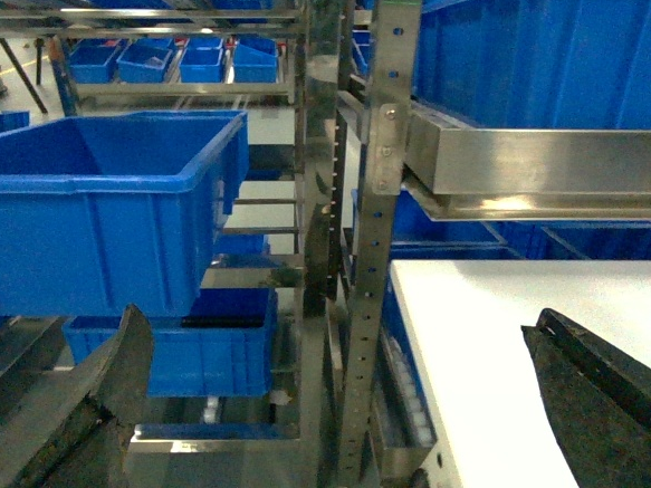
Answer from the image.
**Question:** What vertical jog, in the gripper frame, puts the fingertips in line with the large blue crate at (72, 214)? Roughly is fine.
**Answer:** 15 cm down

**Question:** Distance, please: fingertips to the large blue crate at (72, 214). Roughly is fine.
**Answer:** roughly 44 cm

